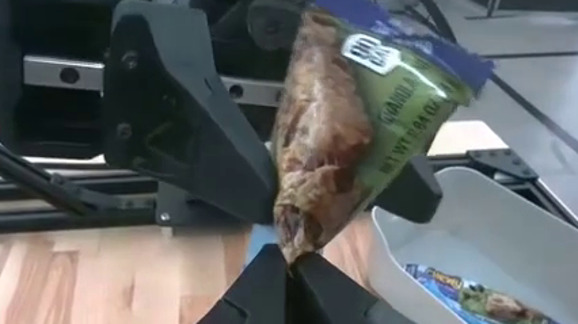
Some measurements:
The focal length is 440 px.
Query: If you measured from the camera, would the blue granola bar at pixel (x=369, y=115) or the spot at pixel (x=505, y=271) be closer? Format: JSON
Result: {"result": "blue granola bar at pixel (x=369, y=115)"}
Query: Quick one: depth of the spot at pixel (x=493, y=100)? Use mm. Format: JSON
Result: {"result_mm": 2881}
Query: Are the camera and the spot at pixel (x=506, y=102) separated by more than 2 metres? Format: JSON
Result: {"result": true}
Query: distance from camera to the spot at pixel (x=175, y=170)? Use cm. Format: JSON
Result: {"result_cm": 13.7}
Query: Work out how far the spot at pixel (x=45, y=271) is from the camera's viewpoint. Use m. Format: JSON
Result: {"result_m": 0.413}
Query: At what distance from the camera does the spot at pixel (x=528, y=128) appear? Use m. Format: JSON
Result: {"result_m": 2.617}
